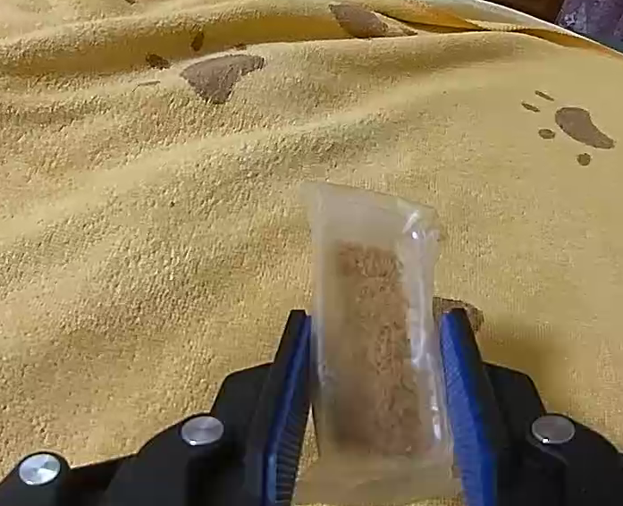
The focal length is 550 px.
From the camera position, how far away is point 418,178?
0.809ft

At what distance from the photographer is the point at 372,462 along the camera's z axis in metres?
0.115

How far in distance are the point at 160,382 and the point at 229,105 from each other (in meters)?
0.133

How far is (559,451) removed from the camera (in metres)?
0.074

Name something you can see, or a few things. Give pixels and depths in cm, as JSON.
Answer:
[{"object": "yellow paw-print blanket", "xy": [71, 222], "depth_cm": 18.7}, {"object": "brown bar", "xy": [379, 347], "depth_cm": 12.4}]

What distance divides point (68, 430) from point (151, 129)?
133mm

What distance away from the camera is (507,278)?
0.718ft

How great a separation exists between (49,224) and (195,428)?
0.131 meters

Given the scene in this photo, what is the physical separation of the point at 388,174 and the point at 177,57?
122 mm

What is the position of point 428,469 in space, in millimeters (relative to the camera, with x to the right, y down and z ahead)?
(25, 49, 114)

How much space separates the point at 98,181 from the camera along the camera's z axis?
204 mm

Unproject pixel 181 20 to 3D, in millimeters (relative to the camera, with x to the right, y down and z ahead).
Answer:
(-70, -118, 263)

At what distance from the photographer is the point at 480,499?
0.242 feet

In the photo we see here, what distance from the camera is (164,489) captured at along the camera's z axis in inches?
2.81

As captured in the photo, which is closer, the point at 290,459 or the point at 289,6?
the point at 290,459

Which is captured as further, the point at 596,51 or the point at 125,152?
the point at 596,51

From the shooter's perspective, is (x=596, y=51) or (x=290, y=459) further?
(x=596, y=51)

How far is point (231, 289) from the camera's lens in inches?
7.41
